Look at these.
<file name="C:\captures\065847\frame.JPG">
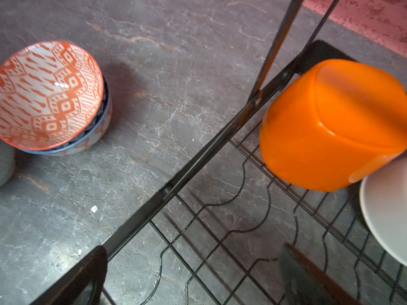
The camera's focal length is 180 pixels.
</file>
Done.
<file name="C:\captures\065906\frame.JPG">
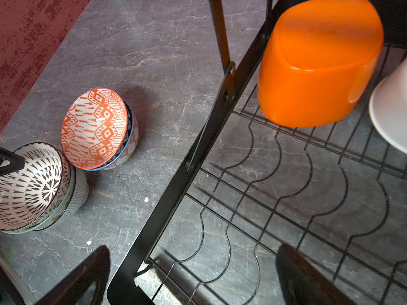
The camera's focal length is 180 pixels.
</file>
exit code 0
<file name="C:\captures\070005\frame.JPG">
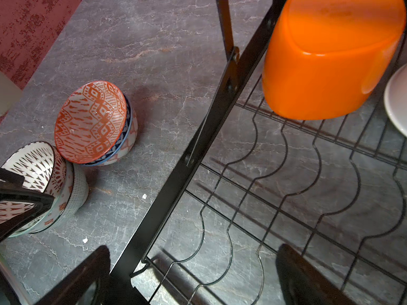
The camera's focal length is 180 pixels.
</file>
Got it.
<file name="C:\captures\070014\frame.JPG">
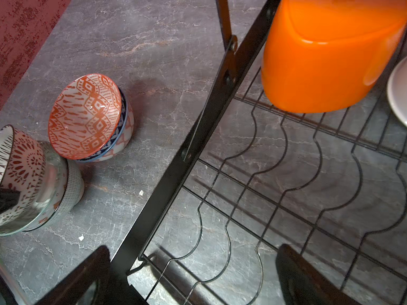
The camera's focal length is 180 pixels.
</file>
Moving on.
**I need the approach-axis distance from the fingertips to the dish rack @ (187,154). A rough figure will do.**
4 inches.

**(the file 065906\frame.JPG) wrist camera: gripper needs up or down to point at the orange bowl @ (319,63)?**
Up.

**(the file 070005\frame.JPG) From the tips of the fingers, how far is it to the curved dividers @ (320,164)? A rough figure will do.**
8 inches.

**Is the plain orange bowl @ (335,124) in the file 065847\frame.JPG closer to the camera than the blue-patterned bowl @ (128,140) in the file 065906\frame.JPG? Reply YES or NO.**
YES.

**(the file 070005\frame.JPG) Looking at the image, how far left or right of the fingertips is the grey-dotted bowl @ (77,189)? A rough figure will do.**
Left 6 inches.

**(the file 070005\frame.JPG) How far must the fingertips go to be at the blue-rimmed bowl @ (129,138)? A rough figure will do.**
7 inches.

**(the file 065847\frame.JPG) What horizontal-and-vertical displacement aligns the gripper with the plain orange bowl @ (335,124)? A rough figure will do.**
Right 5 inches and up 2 inches.

